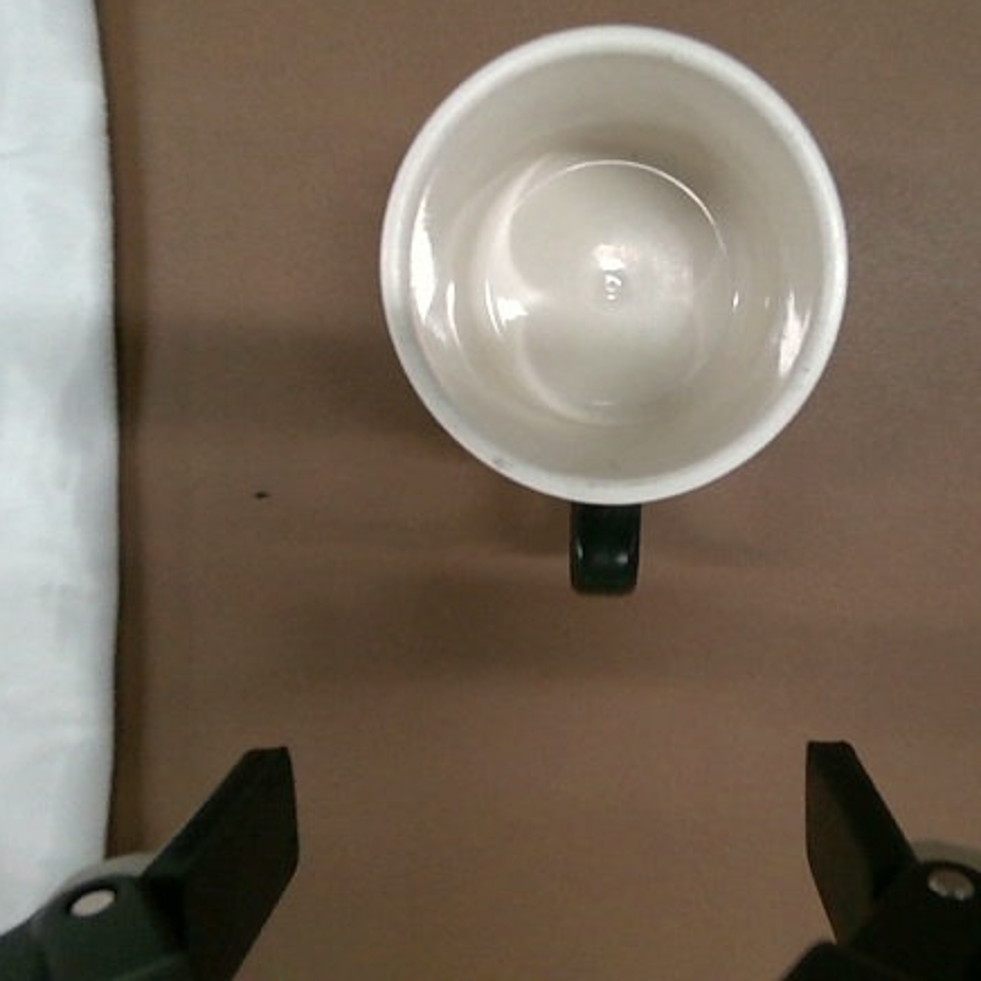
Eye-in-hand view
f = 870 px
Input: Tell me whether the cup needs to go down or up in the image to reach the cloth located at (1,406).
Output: Down
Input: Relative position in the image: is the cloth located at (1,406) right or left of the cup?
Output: Left
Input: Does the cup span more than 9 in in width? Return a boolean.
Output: False
